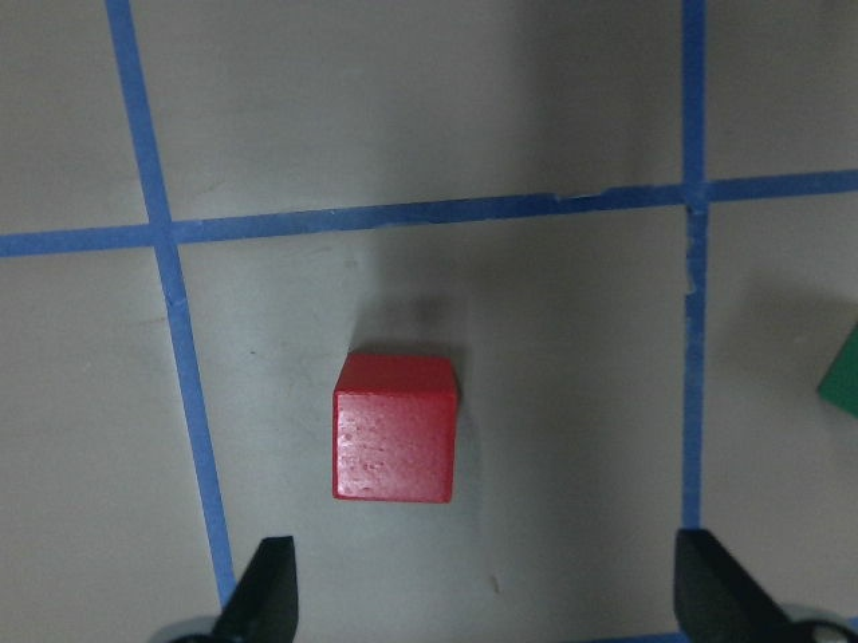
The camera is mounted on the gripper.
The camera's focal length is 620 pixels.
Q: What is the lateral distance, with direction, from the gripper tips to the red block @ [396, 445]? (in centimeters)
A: Left: 2.7 cm.
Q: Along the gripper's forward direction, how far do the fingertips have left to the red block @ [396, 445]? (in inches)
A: 3.2 in.
